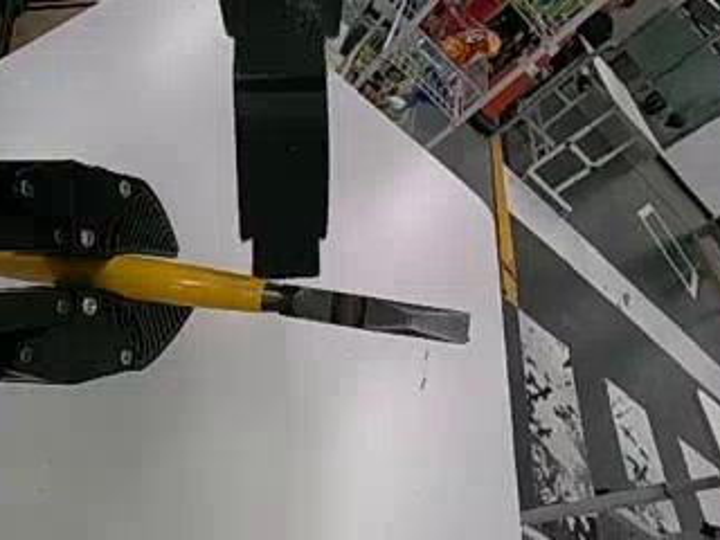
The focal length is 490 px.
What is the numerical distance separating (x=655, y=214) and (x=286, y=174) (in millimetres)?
7068

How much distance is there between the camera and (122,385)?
0.303m

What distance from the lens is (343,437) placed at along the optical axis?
15.67 inches

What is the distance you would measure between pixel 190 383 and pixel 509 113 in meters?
3.878

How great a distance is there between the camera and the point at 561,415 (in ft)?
7.140

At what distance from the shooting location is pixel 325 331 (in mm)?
445

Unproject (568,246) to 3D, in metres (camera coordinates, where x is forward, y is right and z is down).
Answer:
(3.431, 1.431, -0.164)

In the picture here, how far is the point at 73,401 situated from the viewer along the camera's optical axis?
28.0 centimetres

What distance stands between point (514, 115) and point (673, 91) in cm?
449.9

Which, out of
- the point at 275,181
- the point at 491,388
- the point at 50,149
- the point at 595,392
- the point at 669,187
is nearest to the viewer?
the point at 275,181

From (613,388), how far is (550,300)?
57.3 centimetres

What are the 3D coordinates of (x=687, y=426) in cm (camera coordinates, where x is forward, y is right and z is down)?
(313.0, 204.2, 97.9)

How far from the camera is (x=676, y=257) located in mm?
5584

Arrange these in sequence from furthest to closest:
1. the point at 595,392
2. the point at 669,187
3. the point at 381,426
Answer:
the point at 669,187, the point at 595,392, the point at 381,426

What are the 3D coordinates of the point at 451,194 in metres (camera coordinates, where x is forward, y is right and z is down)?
(0.772, 0.141, -0.118)

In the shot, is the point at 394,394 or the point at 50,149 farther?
the point at 394,394

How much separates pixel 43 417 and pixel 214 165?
0.269 metres

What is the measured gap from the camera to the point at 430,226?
676 millimetres

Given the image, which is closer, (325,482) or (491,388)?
(325,482)

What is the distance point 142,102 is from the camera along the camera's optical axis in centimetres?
43.8

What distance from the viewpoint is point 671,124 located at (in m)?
6.905

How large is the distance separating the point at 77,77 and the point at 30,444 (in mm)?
305

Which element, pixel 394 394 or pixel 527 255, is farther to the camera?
pixel 527 255
